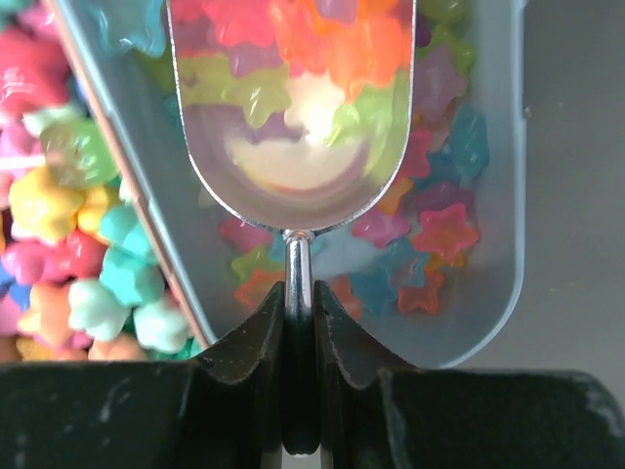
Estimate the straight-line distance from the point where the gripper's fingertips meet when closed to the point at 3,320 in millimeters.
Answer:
122

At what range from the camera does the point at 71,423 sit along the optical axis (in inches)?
1.22

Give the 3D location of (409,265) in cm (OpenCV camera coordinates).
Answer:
(3.7, 1.1, 14.7)

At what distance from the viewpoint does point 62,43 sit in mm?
105

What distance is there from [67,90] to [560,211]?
0.581 feet

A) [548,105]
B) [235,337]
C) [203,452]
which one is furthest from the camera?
[548,105]

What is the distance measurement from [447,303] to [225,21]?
4.94 inches

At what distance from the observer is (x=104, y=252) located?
0.447 ft

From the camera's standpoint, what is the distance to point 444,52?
0.353ft

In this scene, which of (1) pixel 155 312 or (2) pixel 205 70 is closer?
(2) pixel 205 70

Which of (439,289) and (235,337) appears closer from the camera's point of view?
(235,337)

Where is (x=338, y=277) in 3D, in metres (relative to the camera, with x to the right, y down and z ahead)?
(0.010, 0.016, 0.155)

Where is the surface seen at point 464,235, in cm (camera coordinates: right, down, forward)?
(5.5, -0.1, 13.8)

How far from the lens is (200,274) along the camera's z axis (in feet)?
0.401

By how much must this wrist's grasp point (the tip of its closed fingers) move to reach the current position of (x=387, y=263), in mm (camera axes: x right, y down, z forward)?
(33, -10, 1)

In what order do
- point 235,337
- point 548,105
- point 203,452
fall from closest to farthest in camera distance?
point 203,452
point 235,337
point 548,105

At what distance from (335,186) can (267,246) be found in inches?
1.69

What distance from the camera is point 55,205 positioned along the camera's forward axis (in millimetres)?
119

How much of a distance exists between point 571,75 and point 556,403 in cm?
13.6

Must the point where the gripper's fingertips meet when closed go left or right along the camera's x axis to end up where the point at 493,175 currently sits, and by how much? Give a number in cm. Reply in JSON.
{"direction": "right", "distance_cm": 6.2}

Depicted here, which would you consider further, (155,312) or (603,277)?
(603,277)

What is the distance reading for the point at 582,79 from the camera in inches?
5.08

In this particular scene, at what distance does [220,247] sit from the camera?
13.3 centimetres

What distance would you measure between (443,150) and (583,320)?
11.9 cm

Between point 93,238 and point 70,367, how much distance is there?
0.115 m

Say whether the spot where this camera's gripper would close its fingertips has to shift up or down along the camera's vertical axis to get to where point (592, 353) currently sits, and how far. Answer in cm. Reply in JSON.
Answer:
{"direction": "down", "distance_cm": 3.6}

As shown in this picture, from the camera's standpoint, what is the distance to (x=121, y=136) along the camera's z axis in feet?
0.319
